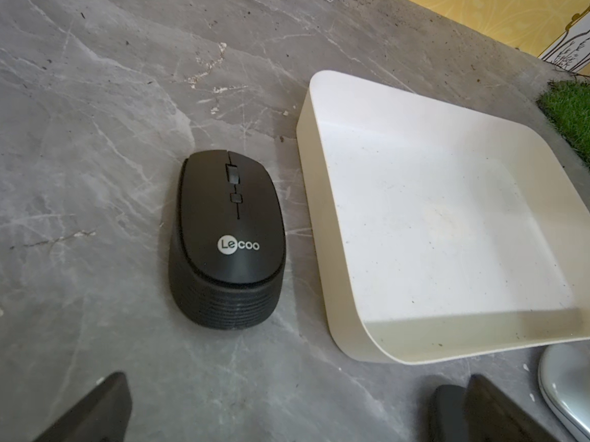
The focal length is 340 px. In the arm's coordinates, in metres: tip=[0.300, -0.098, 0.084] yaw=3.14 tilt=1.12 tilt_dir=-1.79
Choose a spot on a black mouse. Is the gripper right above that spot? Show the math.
Black mouse: at (229, 230)
Spot straight below the gripper: (222, 416)
Gap right in the image ≈ -0.012 m (measured parallel to the ground, though from here the point appears right of the landing spot)
Gap up in the image ≈ 0.072 m
Image right, in the arm's axes = (cos(yaw), sin(yaw)) = (cos(3.14), sin(3.14)) = (-1.000, 0.002)
Image up, in the arm's axes = (-sin(yaw), cos(yaw)) = (-0.002, -1.000)
Move = gap right × image right + gap up × image up = -0.012 × (-1.000, 0.002) + 0.072 × (-0.002, -1.000) = (0.012, -0.072) m
New position = tip + move = (0.300, -0.098) + (0.012, -0.072) = (0.312, -0.170) m
Length of the move = √(0.012² + (-0.072)²) = 0.073 m
Lined up (within 0.02 m)? 0.073 ≥ 0.02, so no
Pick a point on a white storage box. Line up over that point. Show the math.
White storage box: at (468, 260)
Spot straight below the gripper: (222, 416)
Gap right in the image ≈ 0.188 m
Gap up in the image ≈ 0.105 m
Image right, in the arm's axes = (cos(yaw), sin(yaw)) = (cos(3.14), sin(3.14)) = (-1.000, 0.002)
Image up, in the arm's axes = (-sin(yaw), cos(yaw)) = (-0.002, -1.000)
Move = gap right × image right + gap up × image up = 0.188 × (-1.000, 0.002) + 0.105 × (-0.002, -1.000) = (-0.188, -0.105) m
New position = tip + move = (0.300, -0.098) + (-0.188, -0.105) = (0.112, -0.203) m
Length of the move = √((-0.188)² + (-0.105)²) = 0.215 m
Lined up before the move (within 0.02 m)? 0.215 ≥ 0.02, so no
